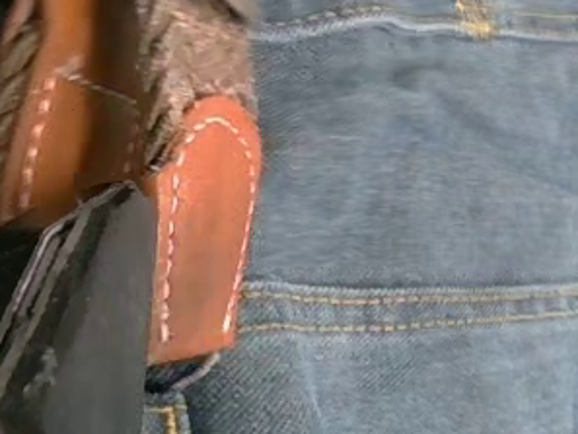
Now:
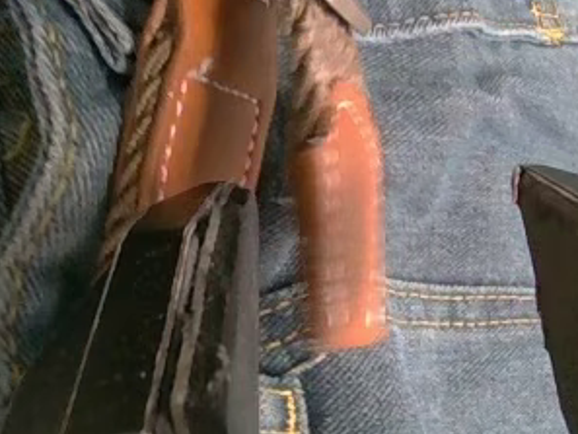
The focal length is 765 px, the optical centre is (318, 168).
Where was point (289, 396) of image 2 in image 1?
[169, 413]
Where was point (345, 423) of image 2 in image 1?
out of view
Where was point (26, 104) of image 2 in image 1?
out of view
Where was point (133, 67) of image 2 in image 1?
out of view
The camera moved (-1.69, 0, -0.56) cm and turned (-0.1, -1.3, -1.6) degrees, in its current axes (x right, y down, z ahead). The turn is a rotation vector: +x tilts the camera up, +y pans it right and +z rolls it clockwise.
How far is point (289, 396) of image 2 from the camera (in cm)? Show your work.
Same point in image 1: (169, 413)
Lens distortion: small
Without the rotation = (169, 413) rotated by (0.1, 1.3, 1.6) degrees = (180, 407)
Disparity in x = 180 - 289 = -109 px
Pixels from centre = 180 - 318 = -138 px
Depth = (focal length · move right - pixels from centre · move ahead) / disparity = (765 · (-1.69) - (-138) · (-0.56)) / (-109) = (-1292.85 - 77.28) / (-109) = -1370.13 / (-109) = 12.6 cm
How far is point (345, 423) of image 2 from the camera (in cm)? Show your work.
Same point in image 1: out of view, so can't triangulate
Estimated depth ≈ 13.2 cm
